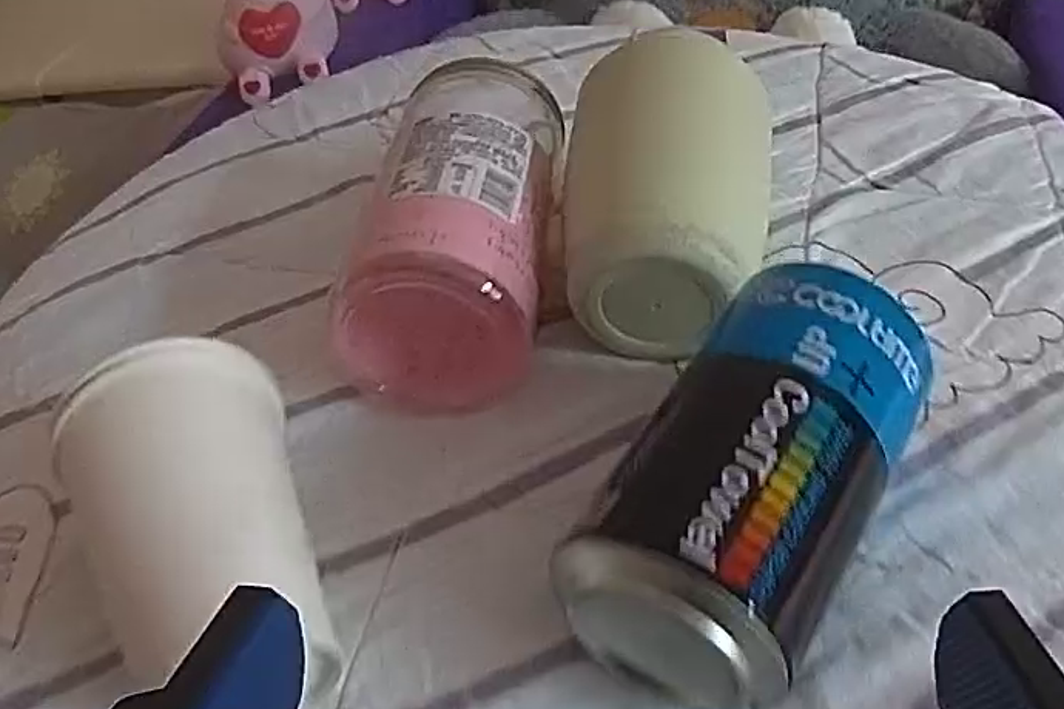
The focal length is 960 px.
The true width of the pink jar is 5.7 cm.
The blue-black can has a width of 5.9 cm.
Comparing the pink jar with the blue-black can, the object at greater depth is the pink jar.
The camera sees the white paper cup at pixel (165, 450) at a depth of 22.5 cm.
